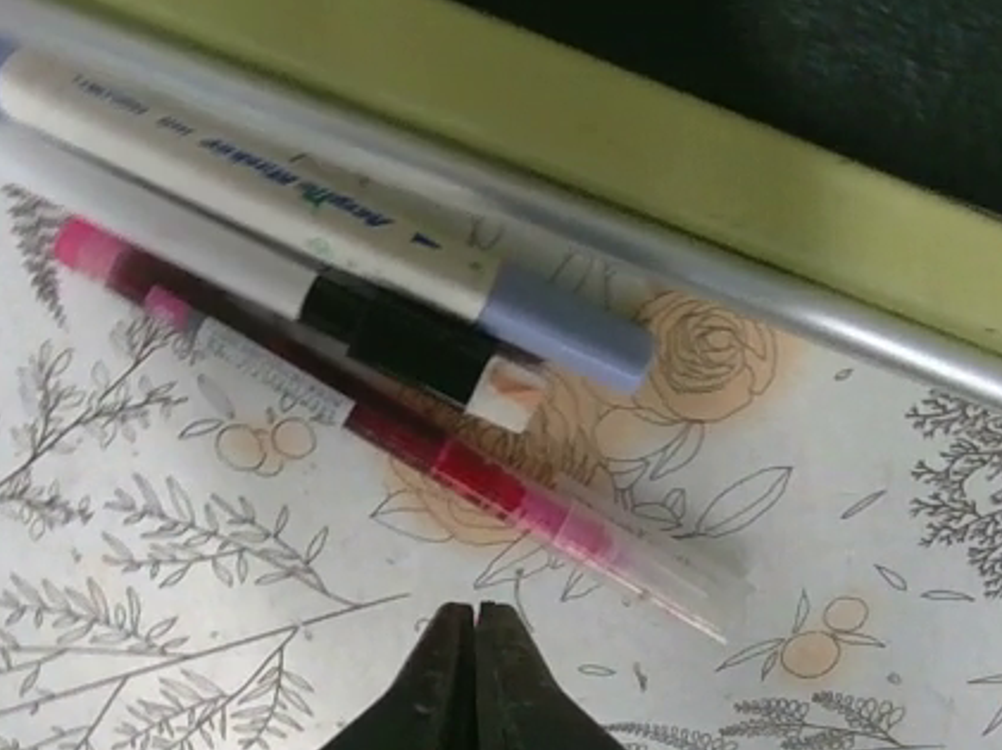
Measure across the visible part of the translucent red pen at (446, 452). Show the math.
True size ≈ 14.4 cm
Opposite edges: (57, 237), (736, 613)
Apparent size = √((736 - 57)² + (613 - 237)²) = 776 px
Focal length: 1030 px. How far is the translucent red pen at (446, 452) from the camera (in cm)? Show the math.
Distance = focal length × true size / apparent size = 1030 × 14.4 / 776 = 19.1 cm
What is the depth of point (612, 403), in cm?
19.0
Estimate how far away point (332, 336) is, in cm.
18.5
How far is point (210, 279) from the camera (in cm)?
18.0
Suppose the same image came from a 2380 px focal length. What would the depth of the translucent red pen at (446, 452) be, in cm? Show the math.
Distance = focal length × true size / apparent size = 2380 × 14.4 / 776 = 44.2 cm
